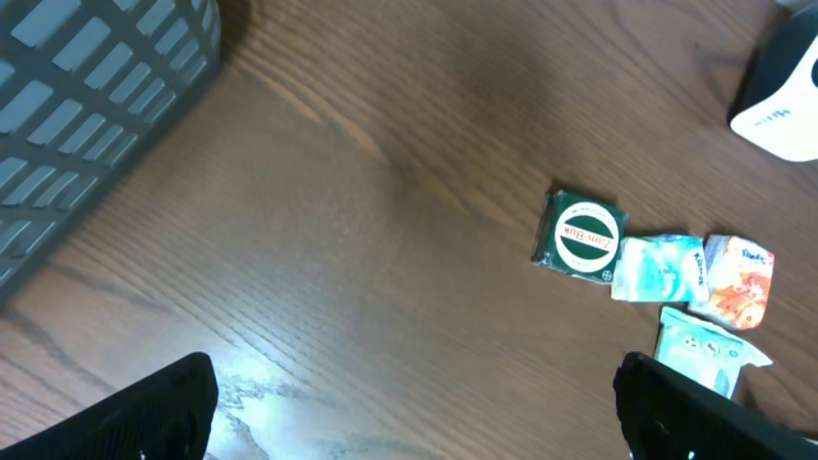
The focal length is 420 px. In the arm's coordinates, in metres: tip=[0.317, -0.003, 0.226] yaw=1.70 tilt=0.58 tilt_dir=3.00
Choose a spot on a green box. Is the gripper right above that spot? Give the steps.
Green box: pixel (580, 224)
Where the gripper would land: (358, 303)
Error right in the image ≈ 0.173 m
Error up in the image ≈ 0.063 m
Image right, in the arm's axes = (cos(yaw), sin(yaw)) = (cos(1.70), sin(1.70)) = (-0.129, 0.992)
Image up, in the arm's axes = (-sin(yaw), cos(yaw)) = (-0.992, -0.129)
Move = error right · image right + error up · image up = 0.173 · (-0.129, 0.992) + 0.063 · (-0.992, -0.129) = (-0.085, 0.163) m
New position = tip + move = (0.317, -0.003) + (-0.085, 0.163) = (0.232, 0.160) m
Distance to move = √((-0.085)² + 0.163²) = 0.184 m
Lined up (within 0.02 m)? 0.184 ≥ 0.02, so no
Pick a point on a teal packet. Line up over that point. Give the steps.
Teal packet: pixel (699, 350)
Where the gripper would land: (358, 303)
Error right in the image ≈ 0.284 m
Error up in the image ≈ -0.040 m
Image right, in the arm's axes = (cos(yaw), sin(yaw)) = (cos(1.70), sin(1.70)) = (-0.129, 0.992)
Image up, in the arm's axes = (-sin(yaw), cos(yaw)) = (-0.992, -0.129)
Move = error right · image right + error up · image up = 0.284 · (-0.129, 0.992) + (-0.040) · (-0.992, -0.129) = (0.003, 0.287) m
New position = tip + move = (0.317, -0.003) + (0.003, 0.287) = (0.320, 0.284) m
Distance to move = √(0.003² + 0.287²) = 0.287 m
Lined up to begin with (within 0.02 m)? 0.287 ≥ 0.02, so no
